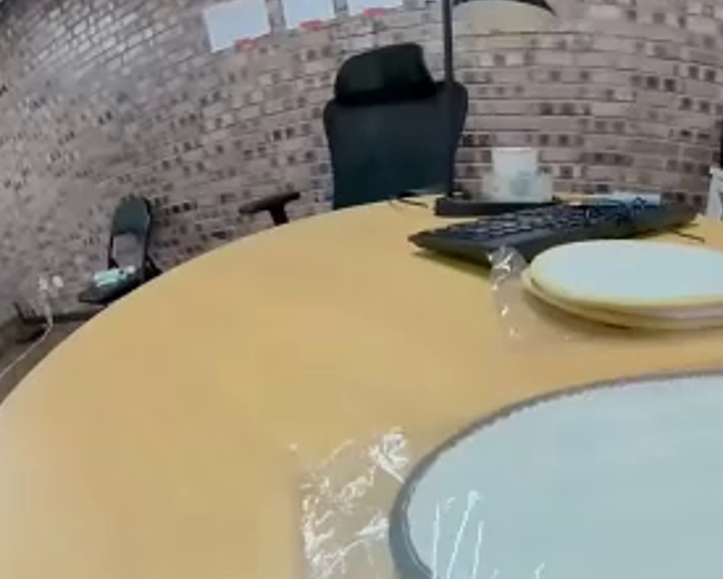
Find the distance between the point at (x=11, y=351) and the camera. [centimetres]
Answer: 264 cm
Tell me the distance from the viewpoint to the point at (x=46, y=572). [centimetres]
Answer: 12 cm
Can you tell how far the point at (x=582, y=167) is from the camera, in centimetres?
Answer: 155 cm
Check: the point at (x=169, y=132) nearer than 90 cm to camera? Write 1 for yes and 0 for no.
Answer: 0
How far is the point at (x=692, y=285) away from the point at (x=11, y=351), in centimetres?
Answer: 395 cm
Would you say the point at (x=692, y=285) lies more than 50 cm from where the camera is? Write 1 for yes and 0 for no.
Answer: 0
